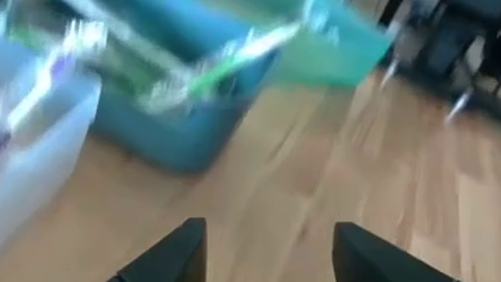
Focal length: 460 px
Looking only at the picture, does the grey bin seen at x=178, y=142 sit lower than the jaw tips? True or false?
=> false
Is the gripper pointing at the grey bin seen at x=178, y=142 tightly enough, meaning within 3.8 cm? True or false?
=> false
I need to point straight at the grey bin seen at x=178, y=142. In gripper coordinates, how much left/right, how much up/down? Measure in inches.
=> left by 1.8 in, down by 1.4 in
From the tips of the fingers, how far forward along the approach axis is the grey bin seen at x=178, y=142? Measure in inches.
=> 8.1 in
